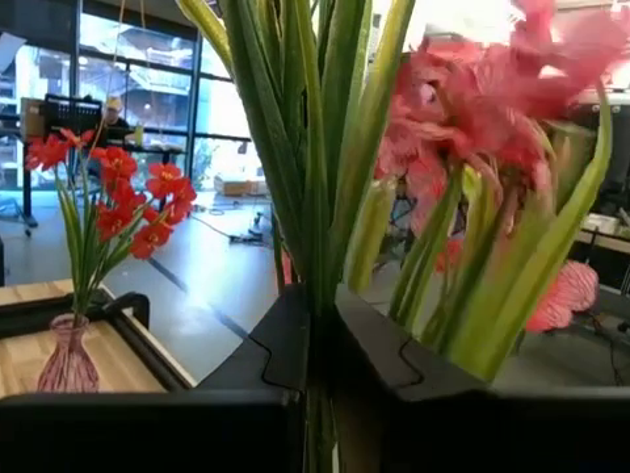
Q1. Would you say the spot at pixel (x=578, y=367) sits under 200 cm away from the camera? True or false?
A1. false

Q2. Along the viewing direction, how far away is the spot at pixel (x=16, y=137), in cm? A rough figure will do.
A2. 349 cm

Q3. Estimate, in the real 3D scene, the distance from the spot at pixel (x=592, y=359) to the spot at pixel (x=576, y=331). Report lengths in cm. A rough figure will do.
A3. 31 cm

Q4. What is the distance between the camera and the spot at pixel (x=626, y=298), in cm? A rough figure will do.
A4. 235 cm

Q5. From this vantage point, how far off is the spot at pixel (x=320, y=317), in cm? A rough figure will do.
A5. 10 cm

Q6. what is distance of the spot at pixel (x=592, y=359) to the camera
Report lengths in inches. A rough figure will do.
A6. 111 in

